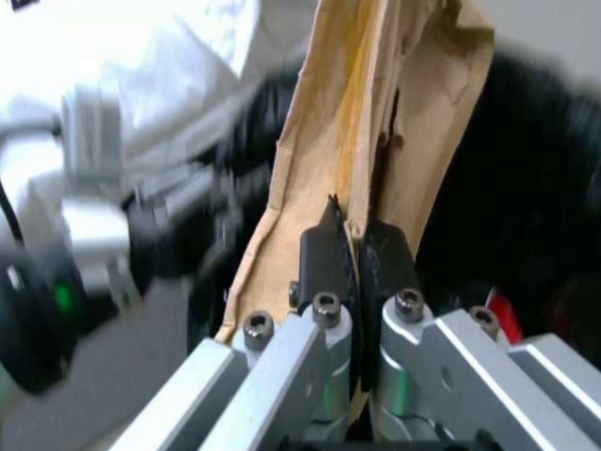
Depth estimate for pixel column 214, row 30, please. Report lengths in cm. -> Roughly 49.5 cm.
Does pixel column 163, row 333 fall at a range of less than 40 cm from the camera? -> no
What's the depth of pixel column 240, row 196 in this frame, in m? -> It's 0.244 m away.
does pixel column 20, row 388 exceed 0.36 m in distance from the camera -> no
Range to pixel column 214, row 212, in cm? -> It's 22.3 cm away.
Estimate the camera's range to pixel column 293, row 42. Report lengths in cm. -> Depth: 53.5 cm.
